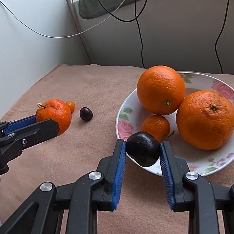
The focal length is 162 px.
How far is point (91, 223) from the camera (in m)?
0.05
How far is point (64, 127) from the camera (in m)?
0.15
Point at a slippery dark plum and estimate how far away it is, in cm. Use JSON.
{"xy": [143, 152], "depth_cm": 10.8}
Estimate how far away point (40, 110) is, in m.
0.14
